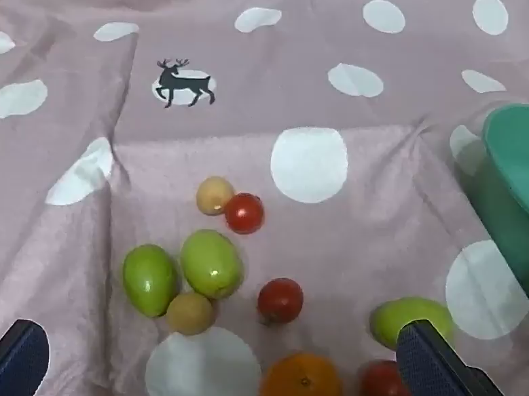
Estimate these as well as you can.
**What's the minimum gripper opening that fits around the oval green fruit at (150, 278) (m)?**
about 0.033 meters

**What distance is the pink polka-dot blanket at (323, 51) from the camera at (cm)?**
about 50.2 centimeters

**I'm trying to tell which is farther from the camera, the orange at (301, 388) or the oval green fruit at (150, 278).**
the oval green fruit

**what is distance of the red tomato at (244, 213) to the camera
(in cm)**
about 29.7 centimeters

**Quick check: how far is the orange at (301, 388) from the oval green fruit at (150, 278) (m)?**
about 0.110 meters

